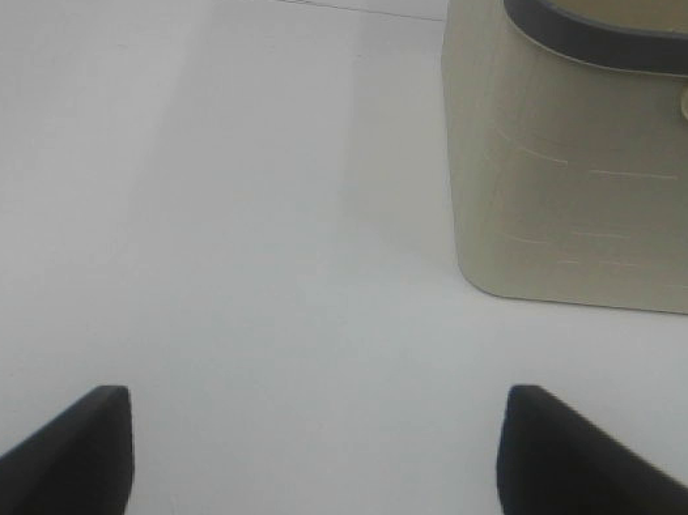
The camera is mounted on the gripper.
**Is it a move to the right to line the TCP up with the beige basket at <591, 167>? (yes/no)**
yes

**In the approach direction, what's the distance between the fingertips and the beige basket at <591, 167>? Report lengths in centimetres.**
about 22.9 cm

